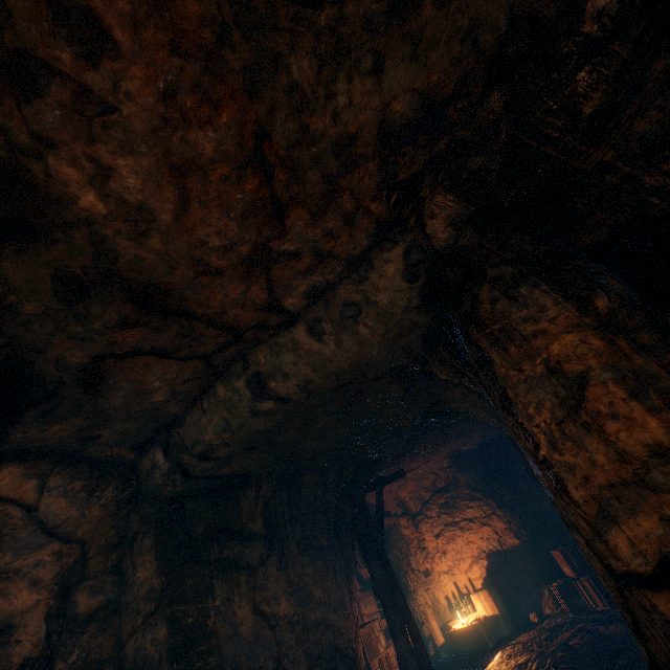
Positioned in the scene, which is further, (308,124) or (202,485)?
(202,485)

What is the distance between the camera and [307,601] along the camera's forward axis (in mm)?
6176

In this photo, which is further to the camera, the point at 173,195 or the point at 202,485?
the point at 202,485

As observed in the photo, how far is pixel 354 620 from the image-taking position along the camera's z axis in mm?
6809

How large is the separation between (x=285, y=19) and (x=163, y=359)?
3.65 meters

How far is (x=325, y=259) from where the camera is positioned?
3857mm

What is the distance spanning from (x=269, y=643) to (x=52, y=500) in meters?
3.90

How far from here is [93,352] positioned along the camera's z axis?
12.4ft

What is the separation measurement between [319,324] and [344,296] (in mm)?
486

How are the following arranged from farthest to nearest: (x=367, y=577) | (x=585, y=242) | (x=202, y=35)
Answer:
(x=367, y=577) > (x=585, y=242) > (x=202, y=35)

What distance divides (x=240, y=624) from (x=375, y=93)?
277 inches

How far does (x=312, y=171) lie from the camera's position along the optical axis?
308cm

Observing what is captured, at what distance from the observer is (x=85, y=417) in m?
4.38

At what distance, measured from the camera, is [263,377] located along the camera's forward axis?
4.70 meters

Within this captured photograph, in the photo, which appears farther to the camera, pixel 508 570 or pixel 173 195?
pixel 508 570

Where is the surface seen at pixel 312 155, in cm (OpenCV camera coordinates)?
(-20, -159, 297)

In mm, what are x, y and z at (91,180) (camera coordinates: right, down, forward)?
(-1870, -1187, 2574)

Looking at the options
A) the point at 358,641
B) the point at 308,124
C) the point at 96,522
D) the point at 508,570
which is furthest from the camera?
the point at 508,570

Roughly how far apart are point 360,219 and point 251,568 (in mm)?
5829

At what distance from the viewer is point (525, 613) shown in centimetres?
950

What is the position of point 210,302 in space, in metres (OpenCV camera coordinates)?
(-1.43, -0.38, 3.85)

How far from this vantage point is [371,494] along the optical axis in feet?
36.5

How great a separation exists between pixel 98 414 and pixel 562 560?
10.8 m
